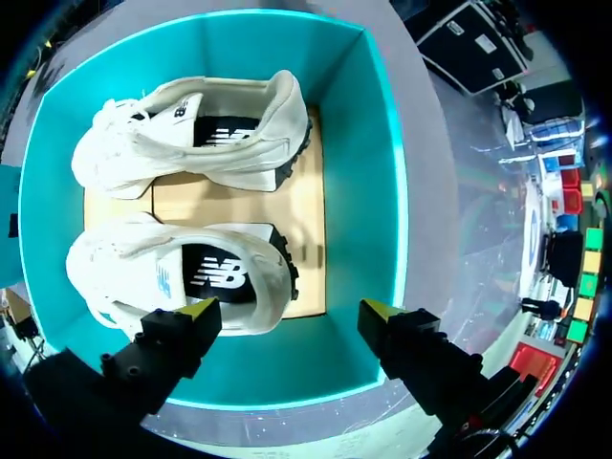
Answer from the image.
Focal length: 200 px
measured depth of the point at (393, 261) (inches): 4.5
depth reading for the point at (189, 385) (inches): 4.2
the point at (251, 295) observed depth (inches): 7.1
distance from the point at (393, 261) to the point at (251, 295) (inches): 5.1
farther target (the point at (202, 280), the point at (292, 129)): point at (202, 280)
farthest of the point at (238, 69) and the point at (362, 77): point at (238, 69)
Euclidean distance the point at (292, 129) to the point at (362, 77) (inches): 3.0
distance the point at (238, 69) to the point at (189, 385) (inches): 11.3
